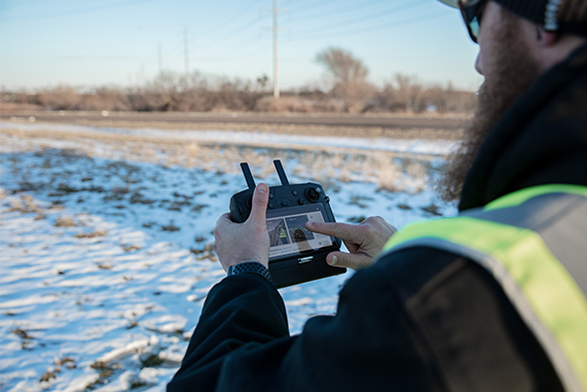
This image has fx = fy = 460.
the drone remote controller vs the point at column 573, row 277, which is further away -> the drone remote controller
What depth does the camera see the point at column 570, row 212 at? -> 28.6 cm
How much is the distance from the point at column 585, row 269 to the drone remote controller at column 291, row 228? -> 43.1 cm
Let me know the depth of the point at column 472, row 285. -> 28.9 cm
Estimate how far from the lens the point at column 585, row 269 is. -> 27.6 cm
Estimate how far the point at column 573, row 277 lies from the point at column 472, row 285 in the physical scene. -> 5.7 cm
